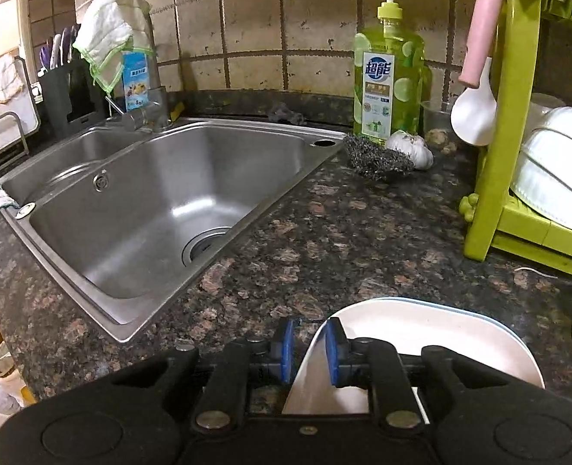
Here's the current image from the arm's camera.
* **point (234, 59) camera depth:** 62.3 cm
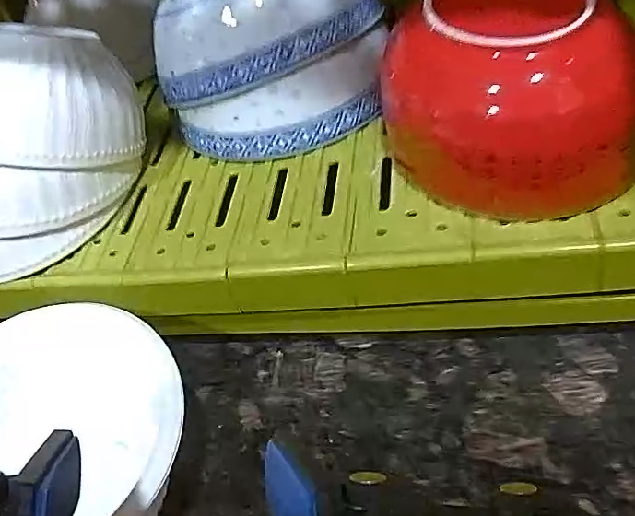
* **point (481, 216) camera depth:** 26.7 cm
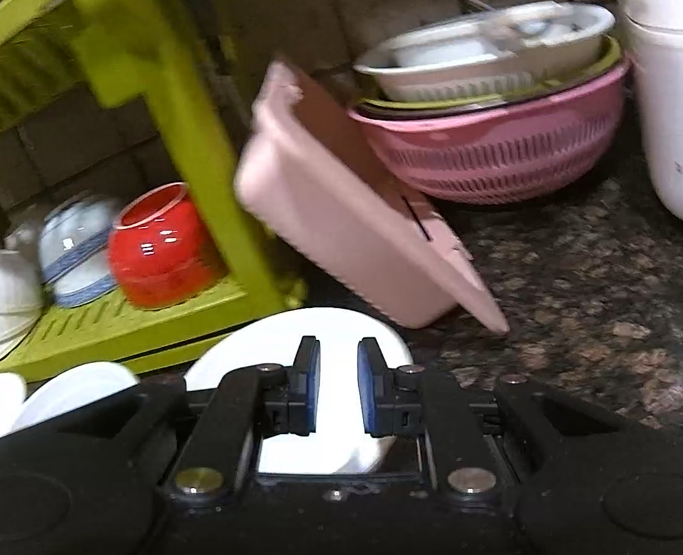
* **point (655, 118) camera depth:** 25.2 cm
